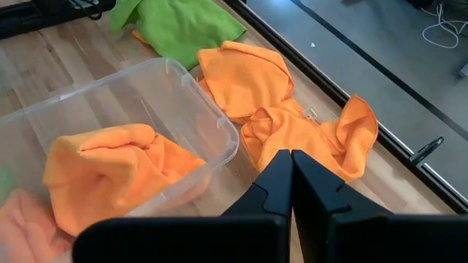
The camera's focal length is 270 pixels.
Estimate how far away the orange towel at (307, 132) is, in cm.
51.0
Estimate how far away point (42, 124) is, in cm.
32.8
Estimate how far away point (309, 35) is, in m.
2.12
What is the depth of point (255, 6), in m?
2.23
